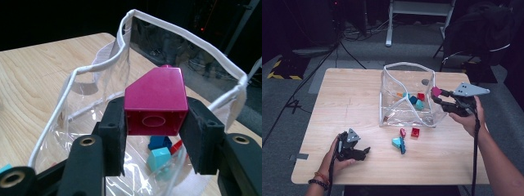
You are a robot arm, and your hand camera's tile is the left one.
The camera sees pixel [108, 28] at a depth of 54.8 inches.
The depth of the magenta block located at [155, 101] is 3.1 inches.
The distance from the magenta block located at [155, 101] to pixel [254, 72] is 77.8 inches.
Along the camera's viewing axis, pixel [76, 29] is 47.7 inches out.
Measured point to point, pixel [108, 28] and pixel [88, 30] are 7.2 inches apart.
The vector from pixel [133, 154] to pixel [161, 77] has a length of 10.4 inches.
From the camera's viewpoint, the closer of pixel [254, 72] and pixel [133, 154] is pixel [133, 154].
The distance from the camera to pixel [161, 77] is 3.3 inches.
